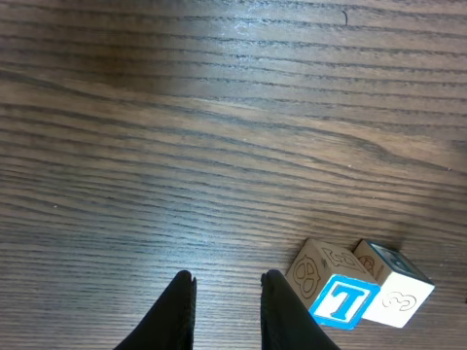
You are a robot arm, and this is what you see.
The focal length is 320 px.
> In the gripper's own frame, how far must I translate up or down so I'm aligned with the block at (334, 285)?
Down: 3.9cm.
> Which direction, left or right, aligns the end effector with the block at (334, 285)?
right
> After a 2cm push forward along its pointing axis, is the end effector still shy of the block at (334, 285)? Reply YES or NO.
YES.
